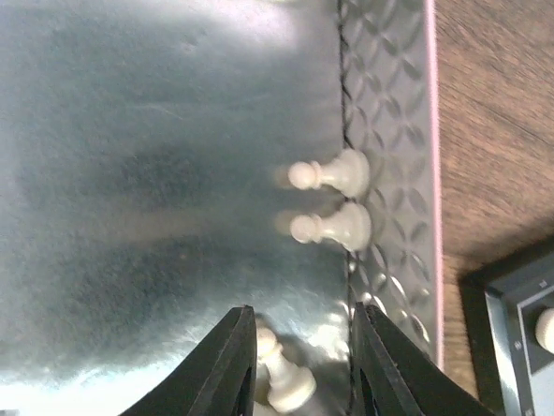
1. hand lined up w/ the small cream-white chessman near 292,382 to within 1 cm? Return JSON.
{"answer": false}
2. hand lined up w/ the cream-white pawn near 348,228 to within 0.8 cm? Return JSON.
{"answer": false}
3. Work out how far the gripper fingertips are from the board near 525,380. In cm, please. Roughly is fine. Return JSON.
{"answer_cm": 12}
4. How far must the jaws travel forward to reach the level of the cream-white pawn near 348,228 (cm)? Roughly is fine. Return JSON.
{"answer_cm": 3}
